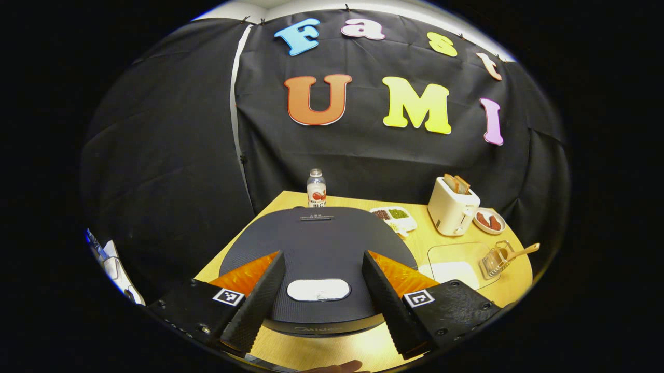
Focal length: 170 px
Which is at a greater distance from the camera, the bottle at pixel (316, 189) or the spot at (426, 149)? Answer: It would be the spot at (426, 149).
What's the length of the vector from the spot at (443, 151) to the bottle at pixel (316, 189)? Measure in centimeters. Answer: Somewhere around 59.3 cm.
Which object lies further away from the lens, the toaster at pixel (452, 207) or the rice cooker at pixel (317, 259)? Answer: The farther one is the toaster.
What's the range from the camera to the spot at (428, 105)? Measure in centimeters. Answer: Close to 54.8 cm.
